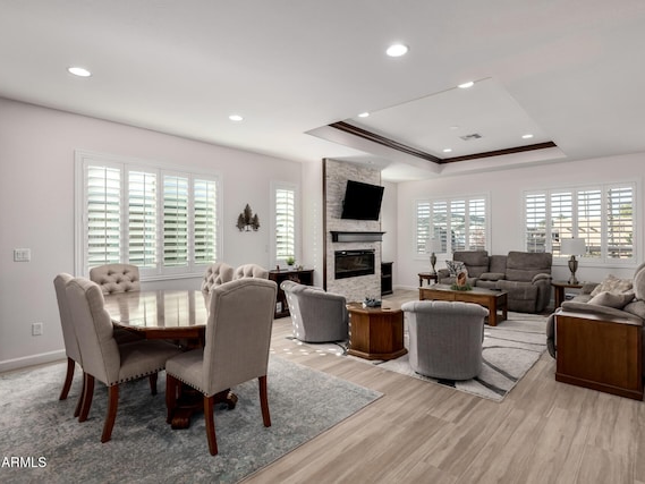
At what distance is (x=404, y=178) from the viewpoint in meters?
8.30

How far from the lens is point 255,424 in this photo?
2.54m

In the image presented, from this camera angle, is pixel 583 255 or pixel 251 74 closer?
pixel 251 74

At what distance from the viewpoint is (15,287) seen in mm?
3762

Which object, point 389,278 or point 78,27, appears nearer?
point 78,27

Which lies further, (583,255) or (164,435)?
(583,255)

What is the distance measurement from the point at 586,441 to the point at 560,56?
274 centimetres

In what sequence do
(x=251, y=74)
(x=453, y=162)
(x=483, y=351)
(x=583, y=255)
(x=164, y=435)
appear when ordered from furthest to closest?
(x=453, y=162)
(x=583, y=255)
(x=483, y=351)
(x=251, y=74)
(x=164, y=435)

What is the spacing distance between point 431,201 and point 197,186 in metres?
5.39

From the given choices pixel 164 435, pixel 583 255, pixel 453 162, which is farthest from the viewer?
pixel 453 162

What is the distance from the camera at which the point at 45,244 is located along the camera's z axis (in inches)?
155

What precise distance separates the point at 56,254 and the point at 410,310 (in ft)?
12.4

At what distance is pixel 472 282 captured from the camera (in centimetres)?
643

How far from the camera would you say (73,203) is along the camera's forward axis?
4.11 meters

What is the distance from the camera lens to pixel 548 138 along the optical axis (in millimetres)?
5942

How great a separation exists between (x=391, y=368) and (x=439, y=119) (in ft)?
11.0

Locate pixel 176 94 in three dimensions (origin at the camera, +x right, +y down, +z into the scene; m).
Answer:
(-1.42, -1.44, 3.58)

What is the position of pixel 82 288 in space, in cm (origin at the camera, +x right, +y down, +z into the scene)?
(-151, 29, 232)

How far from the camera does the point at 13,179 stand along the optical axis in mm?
3736

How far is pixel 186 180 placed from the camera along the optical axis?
506cm

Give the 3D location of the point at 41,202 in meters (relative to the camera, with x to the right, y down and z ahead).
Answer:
(-2.96, -0.42, 3.91)

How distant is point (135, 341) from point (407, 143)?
5.13 metres

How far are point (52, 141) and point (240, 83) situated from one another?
228cm
